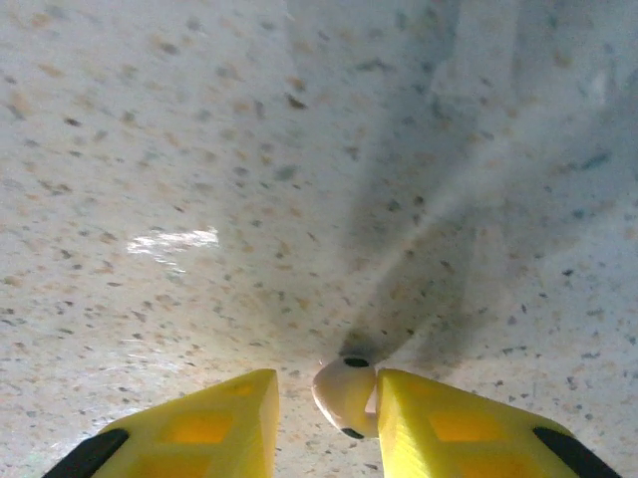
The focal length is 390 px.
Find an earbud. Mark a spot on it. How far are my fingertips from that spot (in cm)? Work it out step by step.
Where the fingertips would meet: pixel (326, 387), depth ≈ 9.3 cm
Earbud: pixel (344, 383), depth ≈ 9.2 cm
Forward = object depth − fingertip depth = 9.2 − 9.3 = -0.1 cm
Right of the fingertips ≈ 0.4 cm
Down from the fingertips ≈ -0.1 cm
Straight-line distance = √(forward² + right² + down²) = √((-0.1)² + 0.4² + (-0.1)²) = 0.4 cm
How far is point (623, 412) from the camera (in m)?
0.100
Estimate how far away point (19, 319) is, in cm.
9.8
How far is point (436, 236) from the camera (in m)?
0.076
